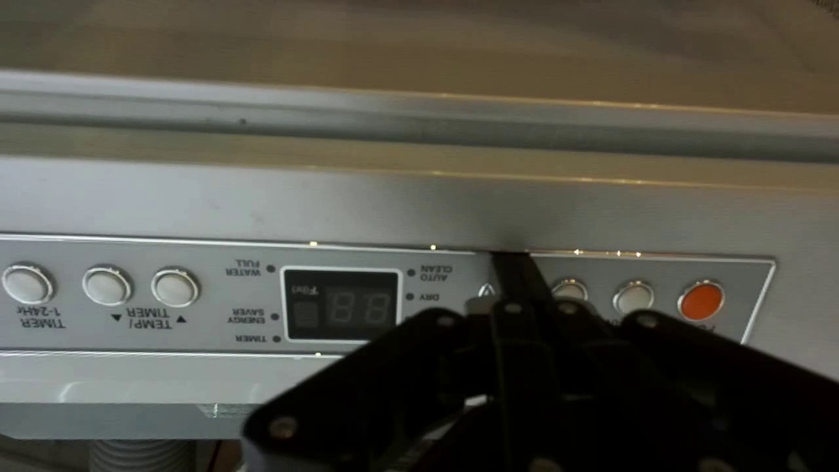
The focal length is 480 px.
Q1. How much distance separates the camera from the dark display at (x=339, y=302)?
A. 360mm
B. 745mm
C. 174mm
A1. C. 174mm

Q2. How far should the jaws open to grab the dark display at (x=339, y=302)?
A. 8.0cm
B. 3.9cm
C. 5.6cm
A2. B. 3.9cm

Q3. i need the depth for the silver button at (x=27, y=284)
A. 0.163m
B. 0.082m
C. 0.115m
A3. A. 0.163m

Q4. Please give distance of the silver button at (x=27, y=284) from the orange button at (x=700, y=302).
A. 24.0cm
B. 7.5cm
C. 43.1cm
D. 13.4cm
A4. A. 24.0cm

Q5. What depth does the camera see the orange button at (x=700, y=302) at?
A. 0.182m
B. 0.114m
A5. A. 0.182m

